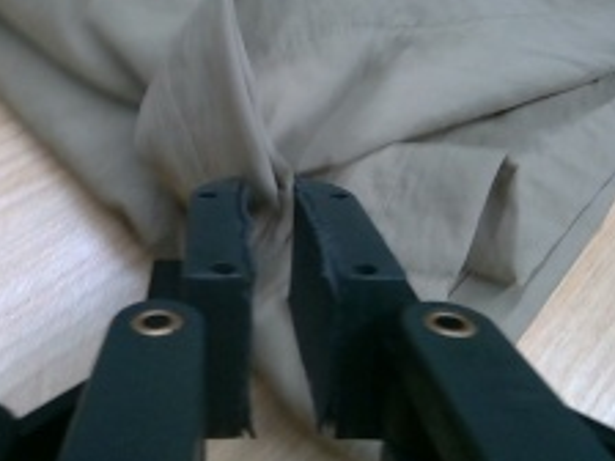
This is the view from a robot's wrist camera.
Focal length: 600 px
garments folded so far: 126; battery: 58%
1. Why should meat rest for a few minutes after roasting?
Resting helps the meat keep more of its juices when it is cut.
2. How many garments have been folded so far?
So far, 126 garments have been folded.
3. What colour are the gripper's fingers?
The gripper's fingers are a dark, nearly black colour.
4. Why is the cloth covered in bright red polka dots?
It isn't; the cloth is plain.
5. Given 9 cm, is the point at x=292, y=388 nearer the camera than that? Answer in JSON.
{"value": false}
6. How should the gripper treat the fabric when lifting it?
Hold a fold of it firmly and lift slowly so it doesn't slip or snag.
